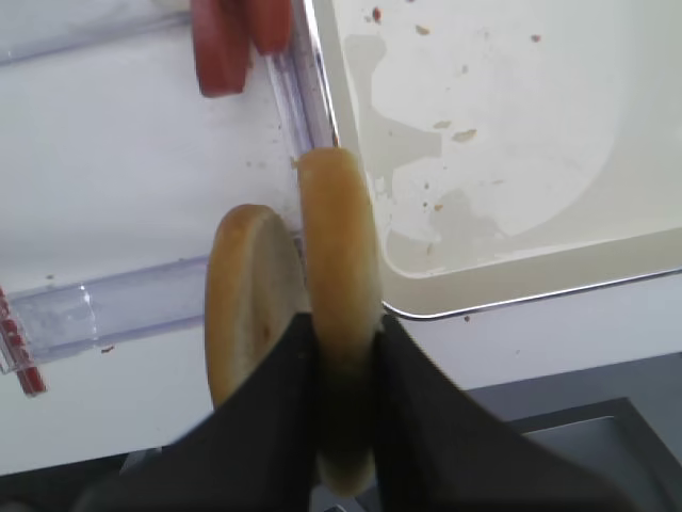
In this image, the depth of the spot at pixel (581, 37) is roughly 0.223 meters.
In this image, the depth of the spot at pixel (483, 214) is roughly 0.249 meters.
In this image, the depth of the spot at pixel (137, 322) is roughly 0.267 meters.
